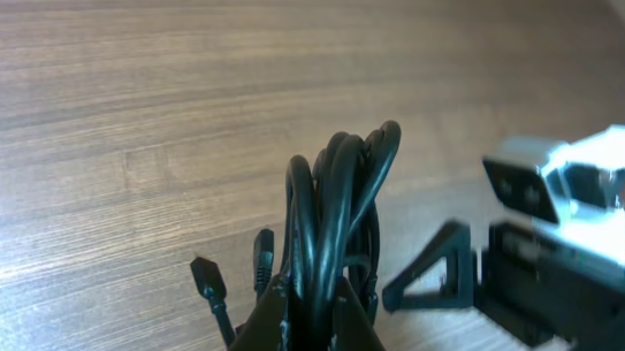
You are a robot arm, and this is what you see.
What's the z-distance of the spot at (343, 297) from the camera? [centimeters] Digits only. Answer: 8.0
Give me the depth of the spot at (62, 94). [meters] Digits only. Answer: 0.363
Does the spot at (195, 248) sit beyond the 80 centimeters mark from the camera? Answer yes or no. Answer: No
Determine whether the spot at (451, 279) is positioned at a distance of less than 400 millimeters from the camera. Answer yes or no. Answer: Yes
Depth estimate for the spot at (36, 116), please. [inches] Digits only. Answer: 13.7
